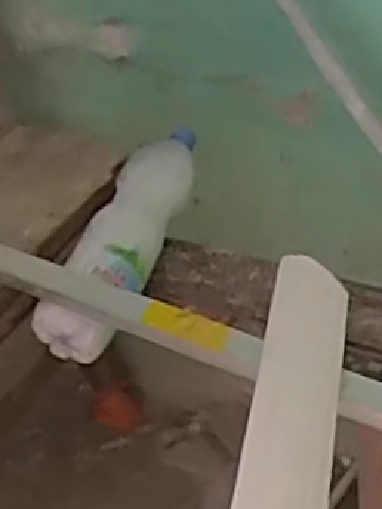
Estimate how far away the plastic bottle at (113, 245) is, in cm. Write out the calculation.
Opposite edges: (192, 131), (54, 356)
Actual size ≈ 30.5 cm
Size in the image = √((192 - 54)² + (356 - 131)²) = 264 px
Focal length ≈ 910 px
Depth = focal length × actual size / size in the image = 910 × 30.5 / 264 = 105.1 cm
